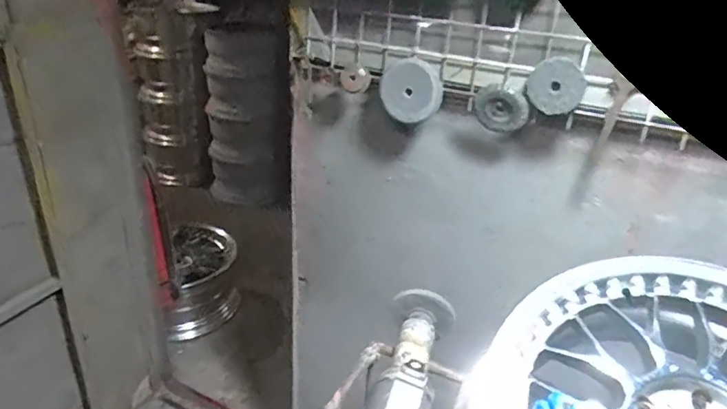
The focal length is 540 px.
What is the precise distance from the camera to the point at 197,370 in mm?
1701

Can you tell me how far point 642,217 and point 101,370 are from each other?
170.4 cm

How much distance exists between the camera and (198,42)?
2601mm

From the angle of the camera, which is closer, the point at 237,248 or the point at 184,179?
the point at 237,248

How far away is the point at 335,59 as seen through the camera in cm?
96.4

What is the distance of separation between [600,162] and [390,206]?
15.56 inches

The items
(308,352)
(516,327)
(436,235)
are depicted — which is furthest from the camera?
(308,352)

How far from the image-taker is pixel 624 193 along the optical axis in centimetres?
89.0

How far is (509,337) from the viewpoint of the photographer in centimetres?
69.8

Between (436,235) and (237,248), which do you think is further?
(237,248)

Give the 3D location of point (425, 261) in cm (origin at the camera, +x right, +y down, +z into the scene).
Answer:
(12.7, 11.7, 110.2)

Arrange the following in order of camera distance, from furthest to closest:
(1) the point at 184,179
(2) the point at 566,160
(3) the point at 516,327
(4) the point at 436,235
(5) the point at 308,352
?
(1) the point at 184,179 > (5) the point at 308,352 > (4) the point at 436,235 > (2) the point at 566,160 > (3) the point at 516,327

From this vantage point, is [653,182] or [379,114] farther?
[379,114]

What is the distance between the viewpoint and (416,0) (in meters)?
0.85

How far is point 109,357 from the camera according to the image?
1.82m

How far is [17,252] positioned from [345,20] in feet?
3.17

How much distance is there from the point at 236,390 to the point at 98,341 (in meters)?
0.50

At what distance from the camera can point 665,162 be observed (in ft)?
2.76

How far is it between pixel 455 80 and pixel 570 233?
1.119 ft

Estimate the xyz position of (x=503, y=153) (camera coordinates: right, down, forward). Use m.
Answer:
(0.251, -0.091, 0.969)

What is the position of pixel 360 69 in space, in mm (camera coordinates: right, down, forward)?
(-5, -232, 927)

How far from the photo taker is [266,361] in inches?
68.52

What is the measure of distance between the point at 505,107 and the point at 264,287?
138.0 centimetres
